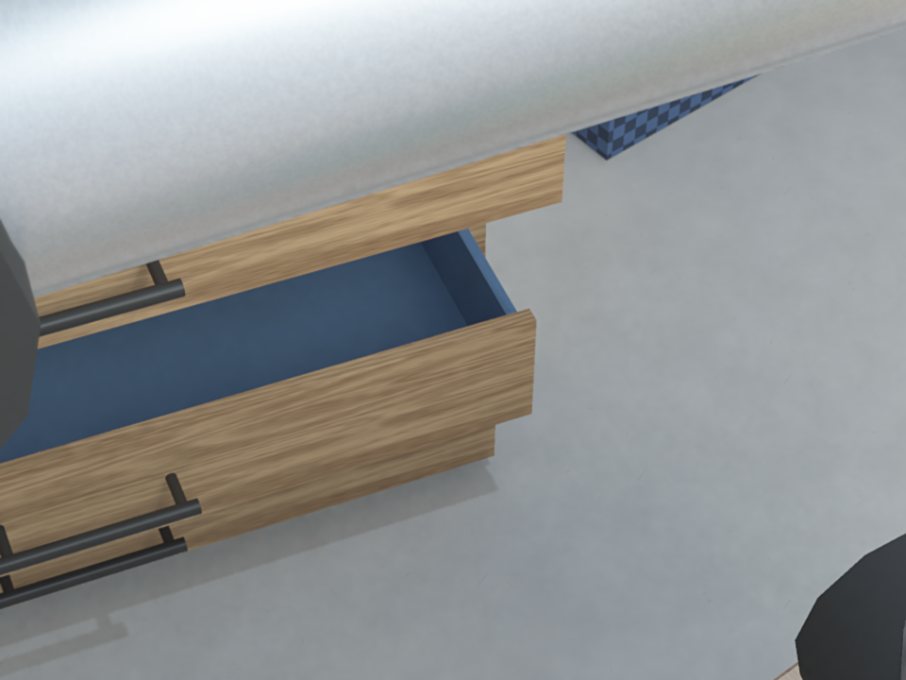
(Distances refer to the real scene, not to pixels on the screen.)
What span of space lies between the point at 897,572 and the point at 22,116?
39.3 centimetres

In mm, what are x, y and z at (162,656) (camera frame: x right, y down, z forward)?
(-206, 225, 1551)

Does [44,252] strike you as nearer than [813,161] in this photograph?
Yes

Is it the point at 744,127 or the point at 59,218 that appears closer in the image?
the point at 59,218

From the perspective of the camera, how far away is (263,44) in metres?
0.36

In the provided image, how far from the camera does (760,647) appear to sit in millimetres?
1560

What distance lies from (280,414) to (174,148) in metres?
1.07

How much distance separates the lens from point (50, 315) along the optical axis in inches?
47.57

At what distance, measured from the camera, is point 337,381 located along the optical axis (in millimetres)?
1430

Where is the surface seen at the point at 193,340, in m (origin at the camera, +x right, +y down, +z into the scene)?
(-0.188, 0.000, 1.580)

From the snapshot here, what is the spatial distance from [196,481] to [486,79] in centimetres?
109.6

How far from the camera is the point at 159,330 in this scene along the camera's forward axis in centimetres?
158.7

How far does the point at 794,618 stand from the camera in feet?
5.17

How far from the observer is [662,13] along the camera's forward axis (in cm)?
37.4

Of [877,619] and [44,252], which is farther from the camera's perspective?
[877,619]

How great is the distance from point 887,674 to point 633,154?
1.28 m

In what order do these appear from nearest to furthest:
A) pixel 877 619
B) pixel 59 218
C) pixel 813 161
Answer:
pixel 59 218, pixel 877 619, pixel 813 161

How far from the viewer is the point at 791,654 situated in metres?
1.56

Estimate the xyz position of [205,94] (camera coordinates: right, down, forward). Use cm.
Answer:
(-4.1, -4.1, 36.1)

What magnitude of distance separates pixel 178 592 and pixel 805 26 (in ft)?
4.11

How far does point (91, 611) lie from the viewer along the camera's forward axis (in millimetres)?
1577

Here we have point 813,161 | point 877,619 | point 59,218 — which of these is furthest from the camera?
point 813,161

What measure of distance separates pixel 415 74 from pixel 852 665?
0.36m
